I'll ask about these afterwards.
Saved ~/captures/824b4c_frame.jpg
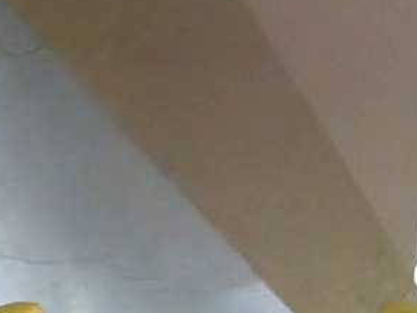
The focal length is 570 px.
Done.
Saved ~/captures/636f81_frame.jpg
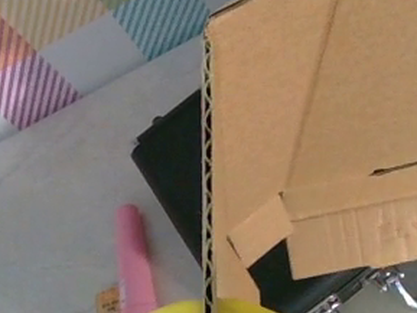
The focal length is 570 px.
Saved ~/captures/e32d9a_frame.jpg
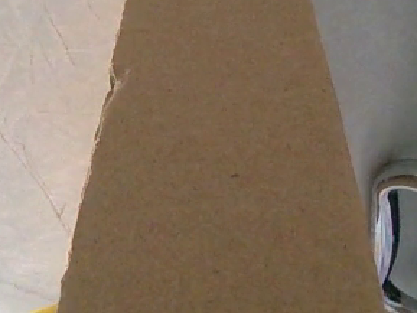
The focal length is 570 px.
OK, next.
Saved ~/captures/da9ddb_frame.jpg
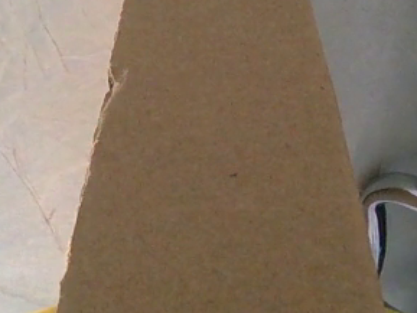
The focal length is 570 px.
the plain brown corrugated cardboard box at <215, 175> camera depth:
0.084m.
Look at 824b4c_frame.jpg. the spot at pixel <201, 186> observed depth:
0.143m.
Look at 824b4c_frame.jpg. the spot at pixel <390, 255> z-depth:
0.183m.
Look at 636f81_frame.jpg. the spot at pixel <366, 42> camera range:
0.184m.
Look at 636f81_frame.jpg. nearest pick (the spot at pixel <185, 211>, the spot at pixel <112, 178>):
The spot at pixel <185, 211>.
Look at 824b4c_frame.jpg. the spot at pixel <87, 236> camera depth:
0.204m.
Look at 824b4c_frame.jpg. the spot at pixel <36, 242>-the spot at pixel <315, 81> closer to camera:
The spot at pixel <315, 81>.
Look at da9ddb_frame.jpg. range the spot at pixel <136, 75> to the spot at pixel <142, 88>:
0.004m.
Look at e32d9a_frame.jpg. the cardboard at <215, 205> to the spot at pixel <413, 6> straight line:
0.117m.
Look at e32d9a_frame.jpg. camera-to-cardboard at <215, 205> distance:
0.080m.
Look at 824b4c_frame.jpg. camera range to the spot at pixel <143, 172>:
0.212m.
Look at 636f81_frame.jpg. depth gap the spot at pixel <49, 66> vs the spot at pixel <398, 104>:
0.370m.
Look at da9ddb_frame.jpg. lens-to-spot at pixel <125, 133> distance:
0.091m.
